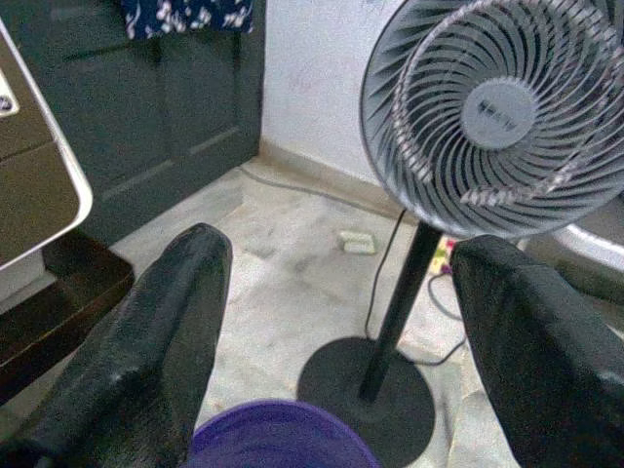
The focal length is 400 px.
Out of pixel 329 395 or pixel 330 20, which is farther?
pixel 330 20

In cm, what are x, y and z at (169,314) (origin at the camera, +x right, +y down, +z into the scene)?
(-2.3, 1.4, 6.4)

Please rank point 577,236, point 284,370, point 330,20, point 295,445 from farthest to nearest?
point 330,20, point 284,370, point 577,236, point 295,445

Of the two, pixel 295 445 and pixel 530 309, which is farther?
pixel 295 445

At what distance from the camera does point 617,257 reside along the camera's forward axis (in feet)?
2.274

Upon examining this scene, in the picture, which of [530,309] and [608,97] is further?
[608,97]

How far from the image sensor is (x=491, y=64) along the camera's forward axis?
338 millimetres

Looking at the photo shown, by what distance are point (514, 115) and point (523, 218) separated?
0.100 m

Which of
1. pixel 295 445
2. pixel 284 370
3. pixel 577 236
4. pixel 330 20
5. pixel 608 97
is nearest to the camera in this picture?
pixel 608 97

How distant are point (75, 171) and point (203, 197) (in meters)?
0.902

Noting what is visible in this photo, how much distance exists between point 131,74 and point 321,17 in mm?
576

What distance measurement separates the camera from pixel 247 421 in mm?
520

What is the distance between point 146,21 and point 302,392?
86.1 centimetres

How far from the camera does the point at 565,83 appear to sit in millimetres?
325

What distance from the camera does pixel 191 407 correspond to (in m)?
0.076

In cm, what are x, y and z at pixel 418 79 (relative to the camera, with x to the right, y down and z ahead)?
(10.2, -14.1, 36.6)

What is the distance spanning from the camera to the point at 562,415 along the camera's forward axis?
6.1 centimetres

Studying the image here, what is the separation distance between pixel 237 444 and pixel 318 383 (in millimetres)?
325

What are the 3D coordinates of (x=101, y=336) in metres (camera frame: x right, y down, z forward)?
(-0.032, 0.016, 0.061)

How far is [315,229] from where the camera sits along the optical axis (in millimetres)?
1236

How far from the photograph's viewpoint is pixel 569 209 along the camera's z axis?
0.357m

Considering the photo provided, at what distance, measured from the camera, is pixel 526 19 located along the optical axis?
0.318 meters

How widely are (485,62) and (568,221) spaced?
0.164 m
